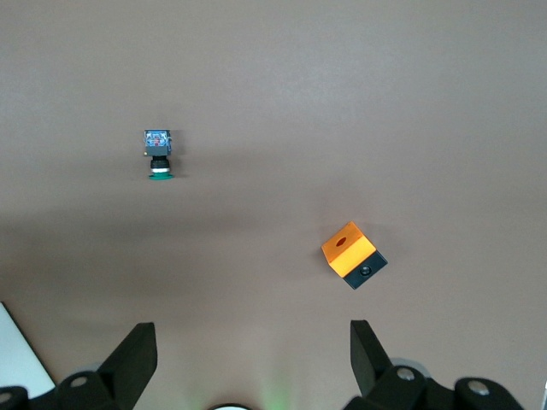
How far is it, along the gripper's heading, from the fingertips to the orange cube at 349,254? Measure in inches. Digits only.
13.8
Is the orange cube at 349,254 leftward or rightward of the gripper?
right
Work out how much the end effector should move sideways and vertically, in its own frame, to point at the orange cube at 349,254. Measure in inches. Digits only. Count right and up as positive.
(5.1, -2.2)
